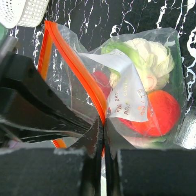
Input: Say the depth of the stiffer zip strip located at column 77, row 67. A rough figure will do.
Output: The depth is 5 inches.
Input: How much depth separates the point at column 132, row 92 from the point at column 172, row 17? A rough figure will do.
Output: My estimate is 5 inches.
Input: Depth of the point at column 117, row 6 from the viewer? A rough figure will do.
Output: It's roughly 14 inches from the lens.
Input: What's the straight distance from the stiffer zip strip located at column 77, row 67 over to the point at column 195, row 63? A rough figure will do.
Output: That's roughly 10 inches.
Input: Find which of the point at column 68, row 27 and the point at column 187, row 54 lies farther from the camera.
Output: Looks like the point at column 68, row 27.
Input: Quick one: depth of the point at column 188, row 124? A rough figure will do.
Output: That's 11 inches.
